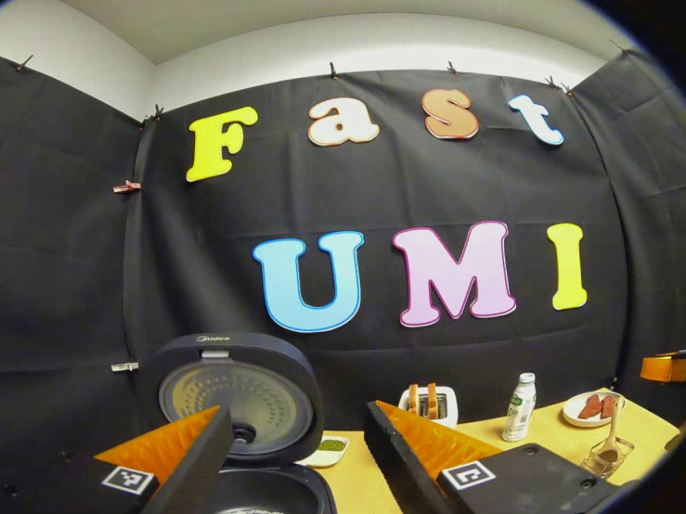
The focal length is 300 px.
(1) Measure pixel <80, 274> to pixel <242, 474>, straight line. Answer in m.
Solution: 0.815 m
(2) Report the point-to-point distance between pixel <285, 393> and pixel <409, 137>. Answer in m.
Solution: 0.911 m
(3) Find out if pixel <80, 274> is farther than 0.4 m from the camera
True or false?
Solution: True
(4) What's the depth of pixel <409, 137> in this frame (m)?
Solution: 0.902 m
